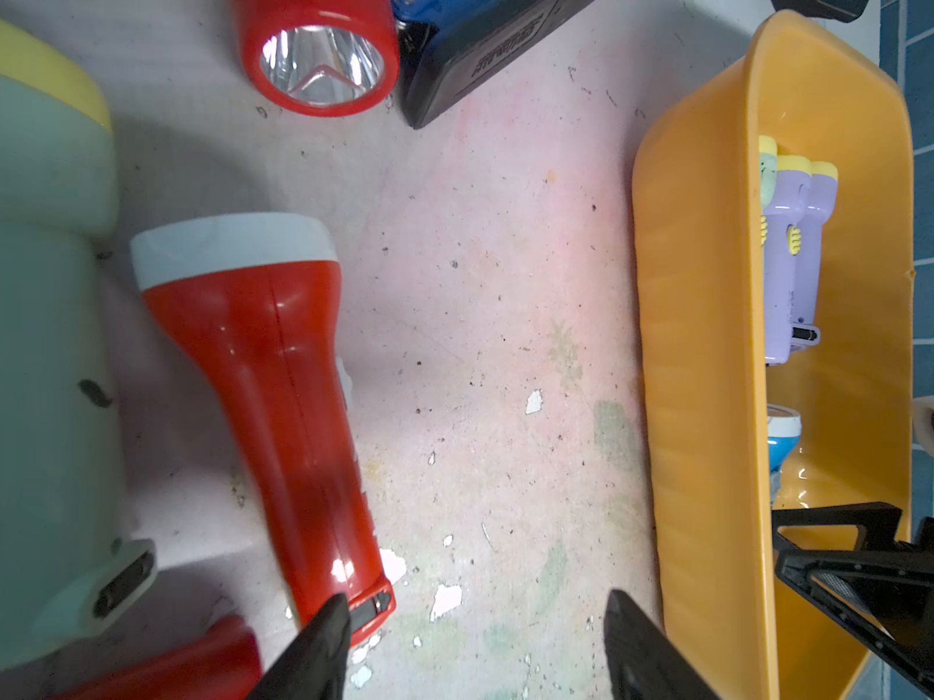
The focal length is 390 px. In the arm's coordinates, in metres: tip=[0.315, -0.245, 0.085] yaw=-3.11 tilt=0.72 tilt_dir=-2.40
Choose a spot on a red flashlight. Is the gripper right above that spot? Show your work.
Red flashlight: pixel (320, 54)
Going straight down, the gripper lands at: (376, 507)
Error right in the picture ≈ -0.027 m
Error up in the picture ≈ 0.135 m
Picture right, in the arm's axes = (cos(yaw), sin(yaw)) = (cos(-3.11), sin(-3.11)) = (-1.000, -0.032)
Picture up, in the arm's axes = (-sin(yaw), cos(yaw)) = (0.032, -1.000)
Move = error right × picture right + error up × picture up = -0.027 × (-1.000, -0.032) + 0.135 × (0.032, -1.000) = (0.031, -0.134) m
Goal = tip + move = (0.315, -0.245) + (0.031, -0.134) = (0.346, -0.379) m
Length of the move = √(0.031² + (-0.134)²) = 0.138 m
Lined up (within 0.02 m)? 0.138 ≥ 0.02, so no
